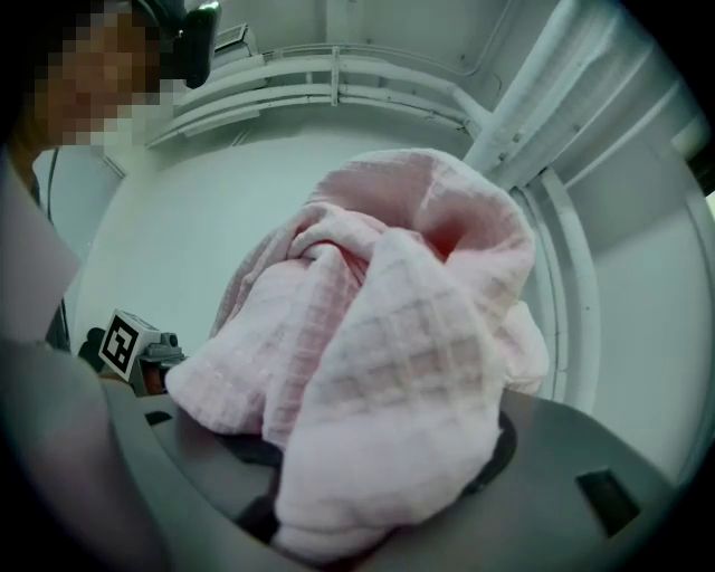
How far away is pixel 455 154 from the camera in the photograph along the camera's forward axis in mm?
1103

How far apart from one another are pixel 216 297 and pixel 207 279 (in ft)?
0.418

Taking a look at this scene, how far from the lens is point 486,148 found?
496mm

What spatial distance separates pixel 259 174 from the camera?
0.906 meters

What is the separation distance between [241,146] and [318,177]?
2.820ft

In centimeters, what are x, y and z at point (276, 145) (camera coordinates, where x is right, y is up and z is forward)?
(-63.0, 106.6, 98.7)

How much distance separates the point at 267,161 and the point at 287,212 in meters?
0.541

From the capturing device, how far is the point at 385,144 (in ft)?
3.440

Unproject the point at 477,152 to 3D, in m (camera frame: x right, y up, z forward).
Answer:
(0.525, 0.598, 0.545)

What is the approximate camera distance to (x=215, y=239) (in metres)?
0.781

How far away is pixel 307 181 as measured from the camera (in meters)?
0.908

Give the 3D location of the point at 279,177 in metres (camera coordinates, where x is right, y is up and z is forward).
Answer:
(-0.507, 0.694, 0.907)

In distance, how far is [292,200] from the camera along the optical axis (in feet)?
2.847

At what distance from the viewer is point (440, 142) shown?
3.707ft

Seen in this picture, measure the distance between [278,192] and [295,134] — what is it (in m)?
0.668

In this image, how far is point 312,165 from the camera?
94.4cm
